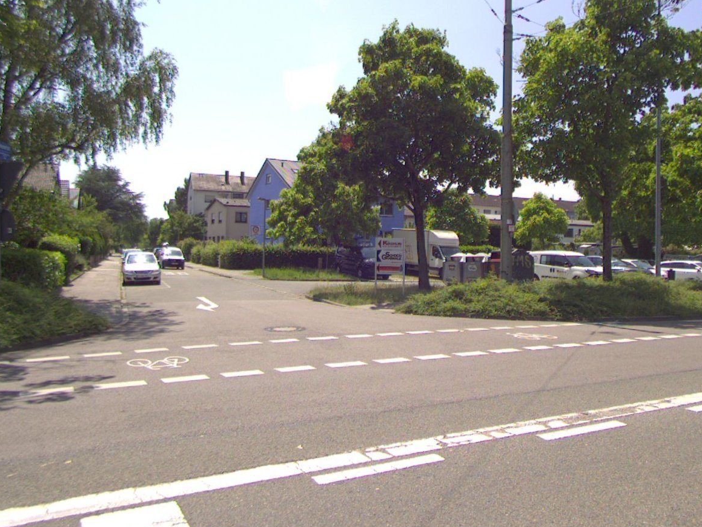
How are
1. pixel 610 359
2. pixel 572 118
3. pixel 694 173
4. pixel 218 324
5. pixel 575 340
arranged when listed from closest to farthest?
pixel 610 359, pixel 575 340, pixel 218 324, pixel 572 118, pixel 694 173

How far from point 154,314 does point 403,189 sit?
14.7m

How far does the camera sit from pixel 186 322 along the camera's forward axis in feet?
39.9

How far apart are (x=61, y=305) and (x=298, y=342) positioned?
5.16 m

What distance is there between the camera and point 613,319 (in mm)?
13627

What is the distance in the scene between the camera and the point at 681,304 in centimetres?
1600

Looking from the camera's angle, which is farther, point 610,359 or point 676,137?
point 676,137

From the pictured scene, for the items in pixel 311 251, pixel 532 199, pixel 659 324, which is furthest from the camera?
pixel 532 199

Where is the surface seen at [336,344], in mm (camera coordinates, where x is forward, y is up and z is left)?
(9212, -1183, 216)

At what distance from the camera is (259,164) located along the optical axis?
198 feet

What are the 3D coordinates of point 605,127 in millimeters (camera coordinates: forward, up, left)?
(17644, 3940, -7650)

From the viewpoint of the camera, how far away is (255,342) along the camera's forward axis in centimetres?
917

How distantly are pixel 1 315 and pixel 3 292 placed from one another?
84cm

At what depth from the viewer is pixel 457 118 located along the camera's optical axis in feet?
73.0

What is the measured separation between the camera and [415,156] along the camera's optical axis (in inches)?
942

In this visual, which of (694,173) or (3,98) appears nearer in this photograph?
(3,98)

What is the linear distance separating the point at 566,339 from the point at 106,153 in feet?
46.3

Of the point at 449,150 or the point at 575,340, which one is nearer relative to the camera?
the point at 575,340

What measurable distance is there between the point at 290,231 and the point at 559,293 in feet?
83.5

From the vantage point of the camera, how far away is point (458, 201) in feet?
152

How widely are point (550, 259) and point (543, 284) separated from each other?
14.3 meters

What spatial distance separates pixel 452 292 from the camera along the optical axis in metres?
15.9

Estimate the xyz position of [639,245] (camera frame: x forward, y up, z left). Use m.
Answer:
(57.56, 1.71, -28.14)
